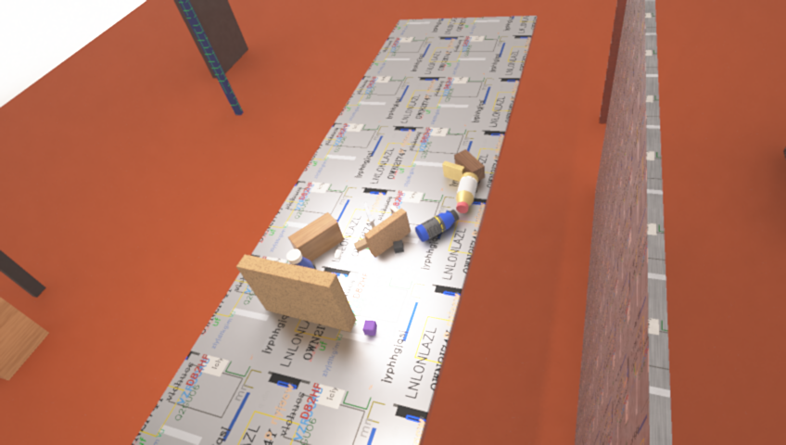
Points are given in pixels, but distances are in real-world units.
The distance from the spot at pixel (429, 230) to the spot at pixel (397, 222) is 0.08 meters.
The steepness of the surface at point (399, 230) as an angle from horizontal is 90 deg.
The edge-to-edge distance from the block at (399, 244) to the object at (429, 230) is 0.04 meters.
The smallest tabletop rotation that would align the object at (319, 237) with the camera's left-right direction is 36 deg.
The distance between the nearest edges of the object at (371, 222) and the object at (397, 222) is 0.04 meters.
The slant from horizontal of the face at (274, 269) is 1 deg.
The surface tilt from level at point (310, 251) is 90 deg.
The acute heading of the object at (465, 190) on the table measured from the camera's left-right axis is 74 deg.
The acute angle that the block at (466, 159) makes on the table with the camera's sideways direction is 63 deg.
